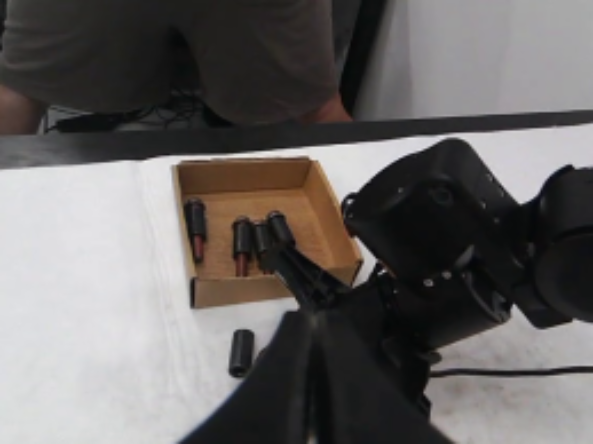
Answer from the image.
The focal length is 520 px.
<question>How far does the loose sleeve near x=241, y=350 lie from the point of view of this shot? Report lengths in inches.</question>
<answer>16 inches</answer>
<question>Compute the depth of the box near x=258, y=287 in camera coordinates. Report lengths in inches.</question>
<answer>18 inches</answer>
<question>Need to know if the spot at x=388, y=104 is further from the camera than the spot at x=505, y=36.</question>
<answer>yes</answer>
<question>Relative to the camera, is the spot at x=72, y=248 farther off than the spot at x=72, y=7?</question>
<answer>no</answer>
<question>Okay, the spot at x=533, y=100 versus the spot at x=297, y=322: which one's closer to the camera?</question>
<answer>the spot at x=297, y=322</answer>
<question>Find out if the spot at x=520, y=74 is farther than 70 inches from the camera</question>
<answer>no</answer>
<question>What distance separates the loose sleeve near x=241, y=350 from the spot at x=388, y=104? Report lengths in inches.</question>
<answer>51 inches</answer>
